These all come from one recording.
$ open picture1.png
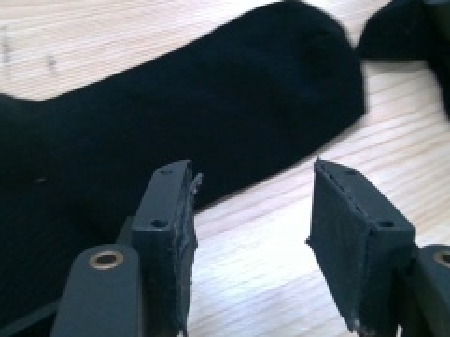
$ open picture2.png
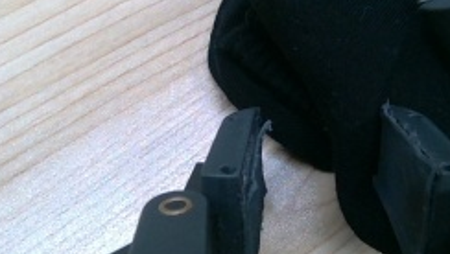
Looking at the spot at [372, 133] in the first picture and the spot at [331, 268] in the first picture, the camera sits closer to the spot at [331, 268] in the first picture.
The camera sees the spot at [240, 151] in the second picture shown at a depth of 3.1 in.
